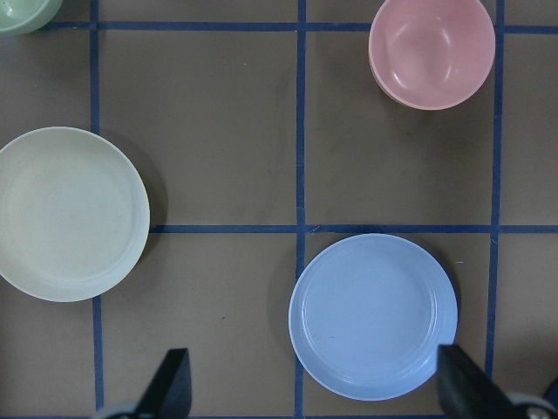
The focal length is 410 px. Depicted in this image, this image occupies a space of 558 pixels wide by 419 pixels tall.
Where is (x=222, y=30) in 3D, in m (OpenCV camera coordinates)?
(-0.068, -0.211, 0.478)

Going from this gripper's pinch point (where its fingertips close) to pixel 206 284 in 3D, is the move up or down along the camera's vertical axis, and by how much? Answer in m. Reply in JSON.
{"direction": "down", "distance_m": 0.033}

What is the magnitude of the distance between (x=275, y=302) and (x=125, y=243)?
0.192 meters

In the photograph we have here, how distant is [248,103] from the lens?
0.483m

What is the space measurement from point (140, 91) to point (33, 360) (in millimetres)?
355

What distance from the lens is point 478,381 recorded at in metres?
0.120

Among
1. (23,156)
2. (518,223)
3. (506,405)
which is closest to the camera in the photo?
(506,405)

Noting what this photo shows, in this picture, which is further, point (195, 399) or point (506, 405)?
point (195, 399)

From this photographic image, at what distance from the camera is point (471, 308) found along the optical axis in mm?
504

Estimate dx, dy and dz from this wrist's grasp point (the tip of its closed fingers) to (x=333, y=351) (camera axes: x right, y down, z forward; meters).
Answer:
(0.053, 0.117, 0.339)

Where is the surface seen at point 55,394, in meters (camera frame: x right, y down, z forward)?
(-0.279, 0.228, 0.499)

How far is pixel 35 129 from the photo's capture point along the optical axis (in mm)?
479

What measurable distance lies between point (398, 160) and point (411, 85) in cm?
8.7

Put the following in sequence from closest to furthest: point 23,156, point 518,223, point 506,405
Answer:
point 506,405
point 23,156
point 518,223

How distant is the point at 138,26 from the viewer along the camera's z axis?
1.560ft

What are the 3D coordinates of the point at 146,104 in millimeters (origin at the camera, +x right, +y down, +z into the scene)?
(-160, -125, 481)

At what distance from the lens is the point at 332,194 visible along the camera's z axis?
492 millimetres

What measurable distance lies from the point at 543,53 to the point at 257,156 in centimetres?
36.7

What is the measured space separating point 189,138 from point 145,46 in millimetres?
118

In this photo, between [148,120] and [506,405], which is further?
[148,120]

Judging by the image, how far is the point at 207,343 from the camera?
49.9 cm

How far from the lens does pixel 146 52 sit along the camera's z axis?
477 millimetres

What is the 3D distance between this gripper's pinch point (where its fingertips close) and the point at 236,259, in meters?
0.340

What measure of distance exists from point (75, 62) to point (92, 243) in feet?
0.705

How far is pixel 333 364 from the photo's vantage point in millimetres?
498

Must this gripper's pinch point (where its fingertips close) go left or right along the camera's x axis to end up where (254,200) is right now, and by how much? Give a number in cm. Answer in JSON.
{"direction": "left", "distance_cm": 4.4}

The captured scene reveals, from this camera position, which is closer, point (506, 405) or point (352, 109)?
point (506, 405)
